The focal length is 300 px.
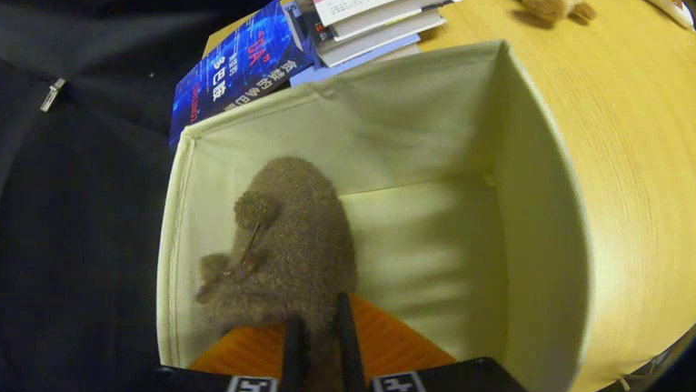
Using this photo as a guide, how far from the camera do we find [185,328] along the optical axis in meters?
0.130

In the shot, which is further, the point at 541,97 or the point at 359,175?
the point at 359,175

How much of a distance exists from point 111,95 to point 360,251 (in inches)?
33.24

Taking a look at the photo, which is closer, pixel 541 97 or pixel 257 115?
pixel 541 97

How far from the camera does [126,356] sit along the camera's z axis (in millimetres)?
490

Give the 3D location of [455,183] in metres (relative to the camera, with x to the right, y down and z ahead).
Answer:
(0.100, -0.012, 0.263)

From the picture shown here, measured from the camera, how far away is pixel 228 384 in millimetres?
62

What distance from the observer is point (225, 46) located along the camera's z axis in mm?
394

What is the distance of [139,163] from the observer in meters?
0.709

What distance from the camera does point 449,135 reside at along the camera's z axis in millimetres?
195

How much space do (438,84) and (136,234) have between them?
81.8 cm

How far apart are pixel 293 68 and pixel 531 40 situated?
31.1 centimetres

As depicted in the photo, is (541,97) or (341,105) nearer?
(541,97)

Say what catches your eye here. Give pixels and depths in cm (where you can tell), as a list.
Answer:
- blue book (238, 74): 34.9 cm
- open cream fabric storage box (538, 224): 13.6 cm
- wooden table (638, 96)
- fuzzy brown shoe (288, 251)

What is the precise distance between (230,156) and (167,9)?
25.48 inches

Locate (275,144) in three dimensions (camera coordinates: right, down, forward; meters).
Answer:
(-0.050, -0.041, 0.199)

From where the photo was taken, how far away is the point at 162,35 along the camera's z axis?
545 millimetres

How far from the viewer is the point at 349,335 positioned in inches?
4.00
